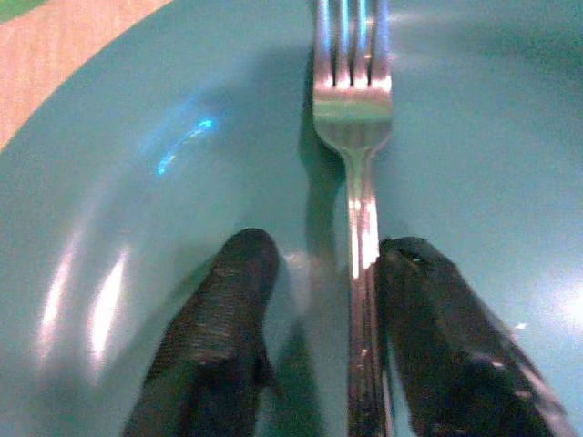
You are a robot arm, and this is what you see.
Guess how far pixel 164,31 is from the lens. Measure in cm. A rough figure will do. 11 centimetres
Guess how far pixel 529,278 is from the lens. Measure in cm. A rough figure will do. 10 centimetres
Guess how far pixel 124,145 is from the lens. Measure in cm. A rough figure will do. 11 centimetres
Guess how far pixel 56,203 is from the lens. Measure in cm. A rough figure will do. 10 centimetres
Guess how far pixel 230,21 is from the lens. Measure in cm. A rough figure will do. 11 centimetres
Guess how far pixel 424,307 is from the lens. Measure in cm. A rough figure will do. 7 centimetres
